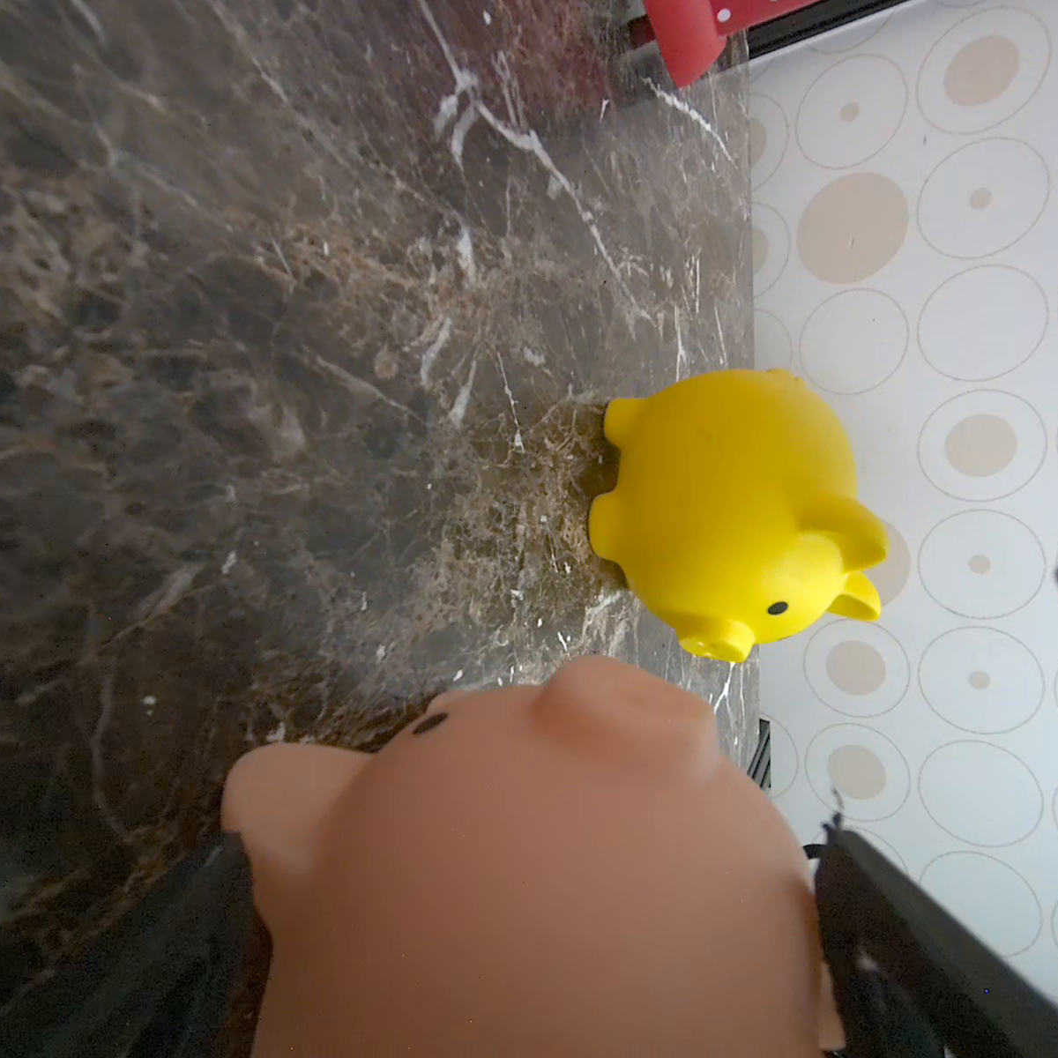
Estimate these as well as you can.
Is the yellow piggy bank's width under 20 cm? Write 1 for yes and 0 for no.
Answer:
1
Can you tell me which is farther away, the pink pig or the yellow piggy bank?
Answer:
The yellow piggy bank.
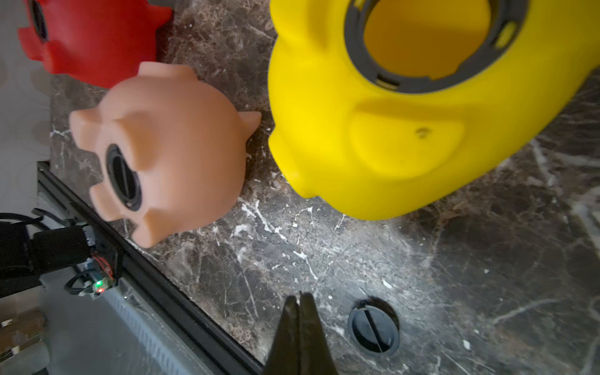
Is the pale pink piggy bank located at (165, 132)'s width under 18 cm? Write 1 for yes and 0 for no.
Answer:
1
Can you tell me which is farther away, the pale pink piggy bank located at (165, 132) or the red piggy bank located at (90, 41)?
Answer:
The red piggy bank.
